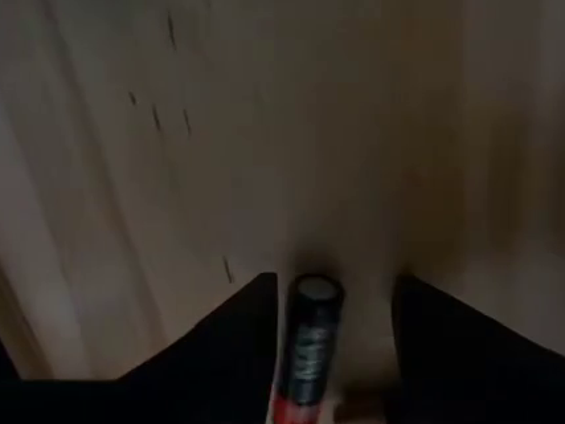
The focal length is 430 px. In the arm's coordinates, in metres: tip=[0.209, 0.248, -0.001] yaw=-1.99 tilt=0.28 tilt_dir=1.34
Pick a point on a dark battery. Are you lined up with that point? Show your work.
Dark battery: pixel (310, 353)
Where the gripper would land: (337, 293)
Offset right in the picture: about -0.003 m
Offset up in the picture: about -0.008 m
Picture right, in the arm's axes = (cos(yaw), sin(yaw)) = (cos(-1.99), sin(-1.99)) = (-0.407, -0.913)
Picture up, in the arm's axes = (-sin(yaw), cos(yaw)) = (0.913, -0.407)
Move = offset right * picture right + offset up * picture up = -0.003 * (-0.407, -0.913) + (-0.008) * (0.913, -0.407) = (-0.006, 0.006) m
Target = tip + move = (0.209, 0.248) + (-0.006, 0.006) = (0.203, 0.254) m
Length of the move = sqrt((-0.006)^2 + 0.006^2) = 0.008 m
Lined up (within 0.02 m)? 0.008 < 0.02, so yes
